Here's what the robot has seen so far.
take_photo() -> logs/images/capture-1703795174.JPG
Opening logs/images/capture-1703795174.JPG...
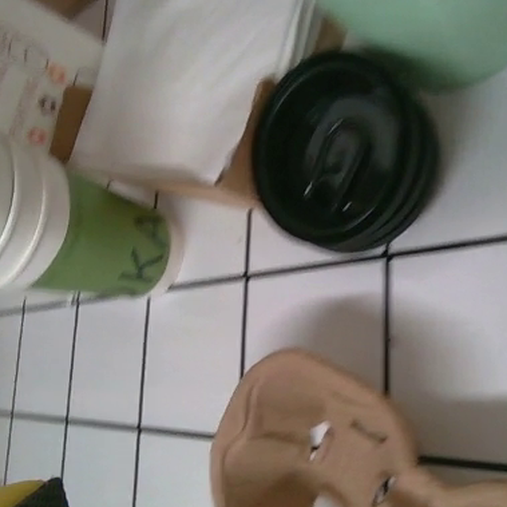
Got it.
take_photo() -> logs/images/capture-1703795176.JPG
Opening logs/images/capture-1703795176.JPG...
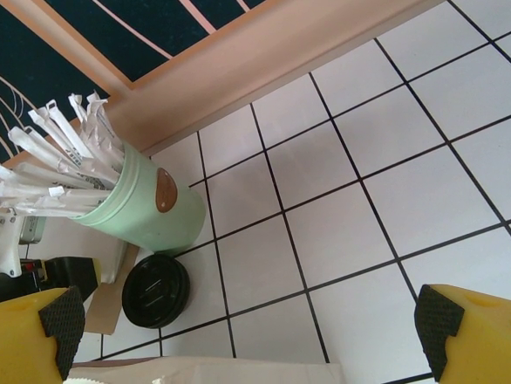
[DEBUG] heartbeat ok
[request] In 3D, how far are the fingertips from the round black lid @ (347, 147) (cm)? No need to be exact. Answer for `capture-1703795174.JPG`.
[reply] 20 cm
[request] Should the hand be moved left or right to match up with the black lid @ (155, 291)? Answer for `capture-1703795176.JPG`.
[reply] left
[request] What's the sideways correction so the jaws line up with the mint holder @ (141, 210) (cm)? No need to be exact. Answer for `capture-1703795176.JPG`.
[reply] left by 12 cm
